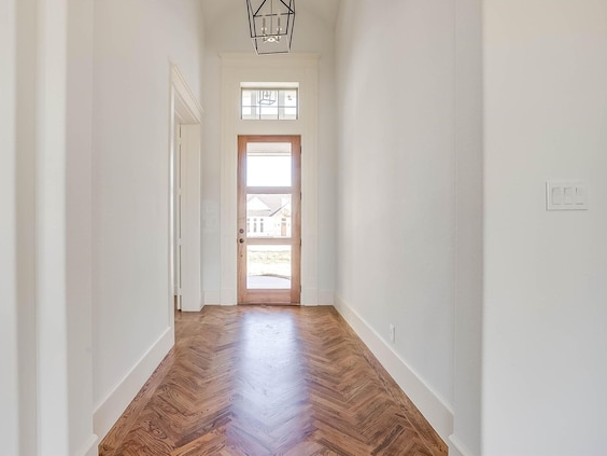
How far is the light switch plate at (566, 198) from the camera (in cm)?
124.6
